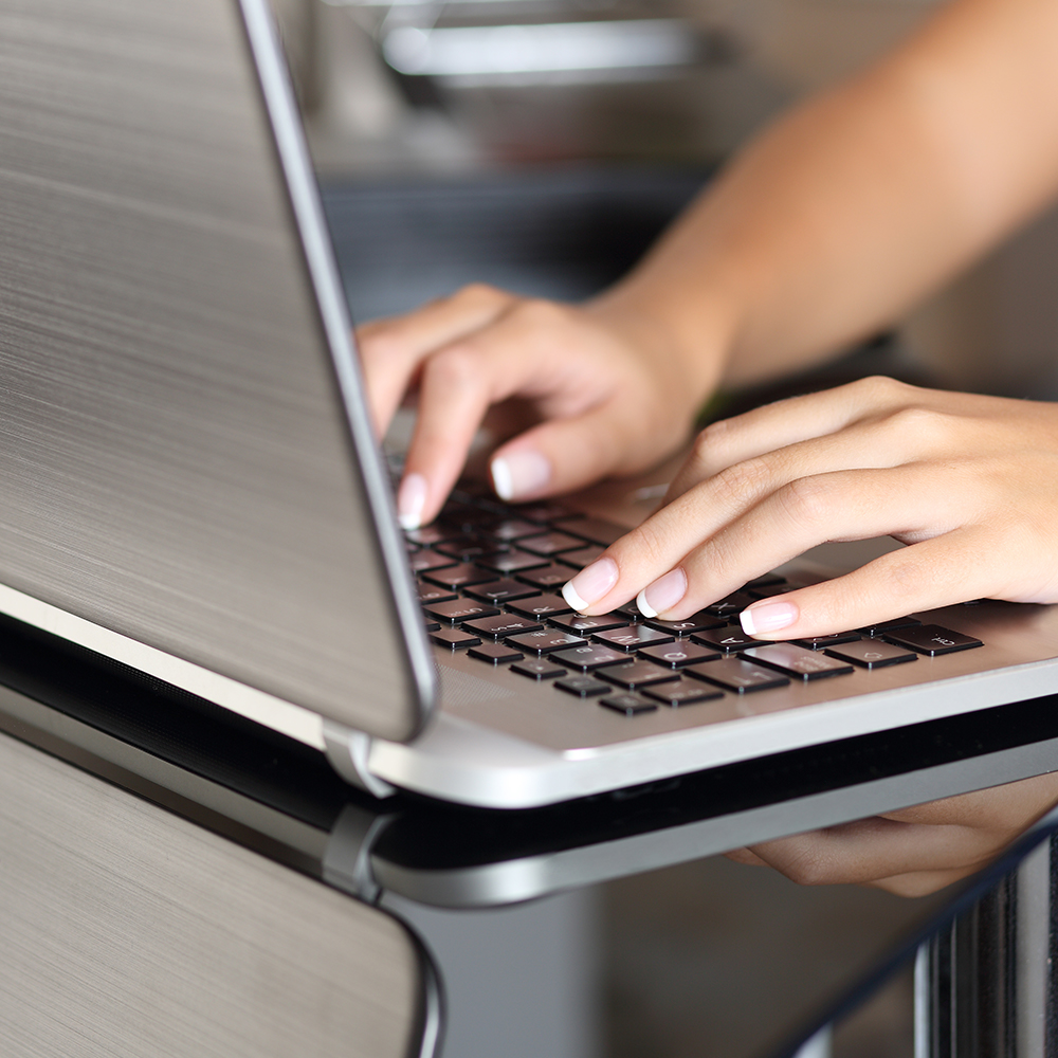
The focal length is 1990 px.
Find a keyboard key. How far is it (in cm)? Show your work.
Position in the image: (798, 661)
Edges: (745, 652), (851, 671)
Apparent size = √((851 − 745)² + (671 − 652)²) = 108 px
Physical size ≈ 2.2 cm
Depth = focal length × physical size ÷ apparent size = 1990 × 2.2 ÷ 108 = 40.5 cm
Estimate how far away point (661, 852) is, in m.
0.37
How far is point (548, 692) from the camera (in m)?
0.39
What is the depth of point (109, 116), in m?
0.35
